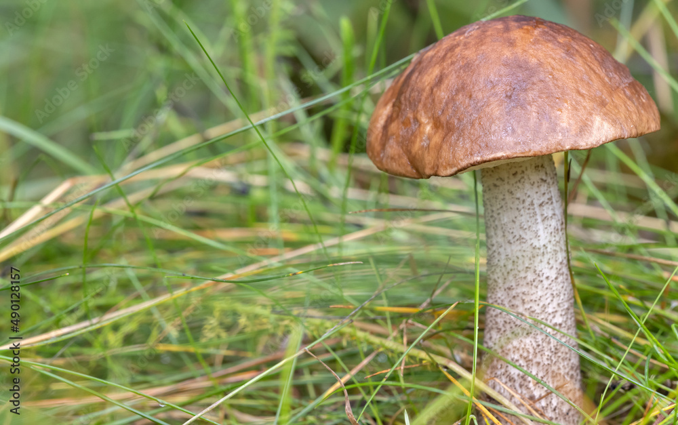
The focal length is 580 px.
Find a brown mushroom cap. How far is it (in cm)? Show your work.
Pixel: (504, 99)
Endpoints: (369, 123), (636, 81)
Size in the image = √((636 - 369)² + (123 - 81)²) = 270 px
True size ≈ 8.2 cm
Distance = focal length × true size / size in the image = 580 × 8.2 / 270 = 17.6 cm
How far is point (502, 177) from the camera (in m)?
0.198
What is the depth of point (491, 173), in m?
0.199
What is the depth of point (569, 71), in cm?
17.6
